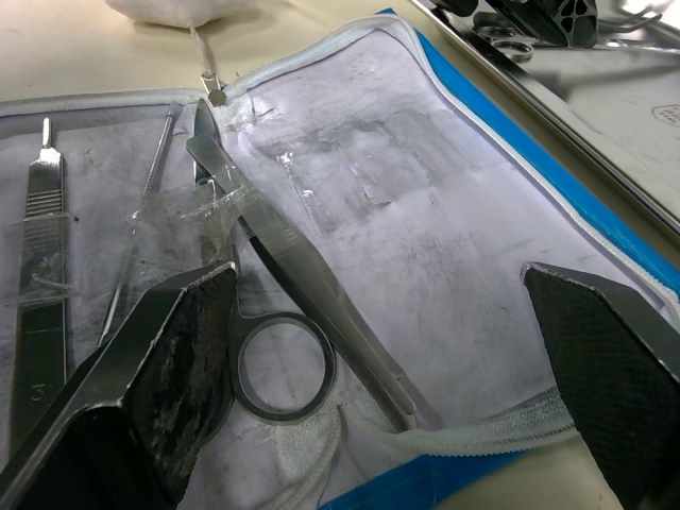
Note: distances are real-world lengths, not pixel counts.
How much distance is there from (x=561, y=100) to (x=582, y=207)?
0.231 feet

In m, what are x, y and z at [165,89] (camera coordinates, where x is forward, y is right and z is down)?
(0.161, -0.068, -0.062)

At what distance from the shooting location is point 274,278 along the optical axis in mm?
107

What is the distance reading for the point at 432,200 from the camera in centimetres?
12.4

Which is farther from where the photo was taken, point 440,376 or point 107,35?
point 107,35

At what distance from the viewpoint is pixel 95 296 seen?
9.8cm

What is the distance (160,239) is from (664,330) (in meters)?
0.109

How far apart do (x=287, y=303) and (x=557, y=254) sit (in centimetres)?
7.2

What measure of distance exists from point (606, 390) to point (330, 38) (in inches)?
6.71

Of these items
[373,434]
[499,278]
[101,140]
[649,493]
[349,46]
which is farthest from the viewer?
[349,46]

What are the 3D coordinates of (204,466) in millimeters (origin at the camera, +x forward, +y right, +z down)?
(82, -27, 43)

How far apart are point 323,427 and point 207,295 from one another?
1.42 inches

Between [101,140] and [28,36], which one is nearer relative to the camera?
[101,140]

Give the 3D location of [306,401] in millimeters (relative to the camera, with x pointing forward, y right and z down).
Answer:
(90, -7, 32)

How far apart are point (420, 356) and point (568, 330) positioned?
32 millimetres

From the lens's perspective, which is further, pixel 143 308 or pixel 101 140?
pixel 101 140

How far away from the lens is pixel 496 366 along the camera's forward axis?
3.72 inches

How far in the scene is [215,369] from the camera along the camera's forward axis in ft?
0.266

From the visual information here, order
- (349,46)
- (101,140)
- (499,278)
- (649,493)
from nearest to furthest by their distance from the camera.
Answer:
(649,493) → (499,278) → (101,140) → (349,46)

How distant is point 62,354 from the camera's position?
0.088m

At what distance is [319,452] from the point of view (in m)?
0.083

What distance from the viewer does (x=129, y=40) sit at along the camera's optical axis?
20.1 cm

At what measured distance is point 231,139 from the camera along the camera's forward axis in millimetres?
141
